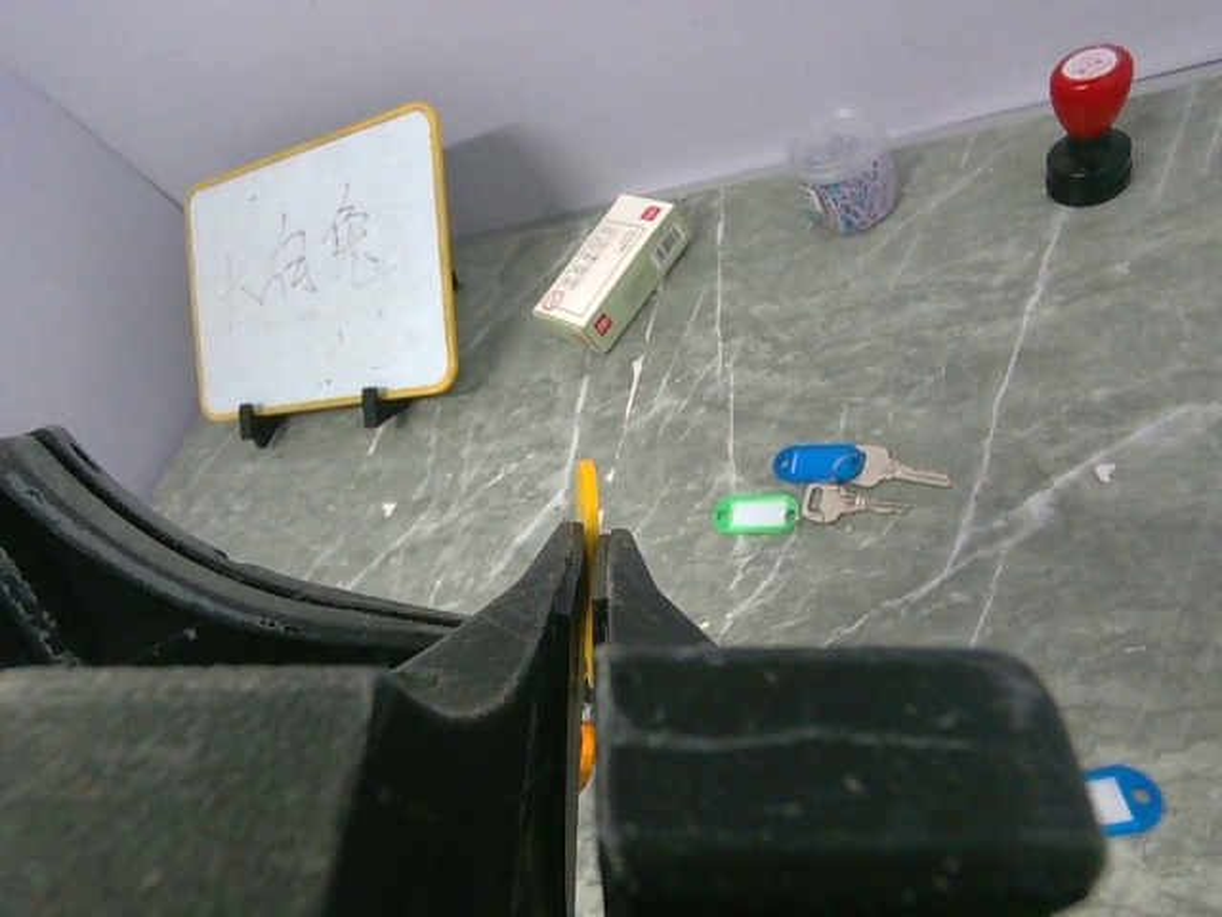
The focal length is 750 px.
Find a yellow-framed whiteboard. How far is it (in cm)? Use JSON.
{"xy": [327, 258], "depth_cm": 59.3}
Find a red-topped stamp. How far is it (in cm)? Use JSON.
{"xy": [1089, 115], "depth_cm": 37.4}
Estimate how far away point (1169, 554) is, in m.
0.307
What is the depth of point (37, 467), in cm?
11.4
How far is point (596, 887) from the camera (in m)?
0.077
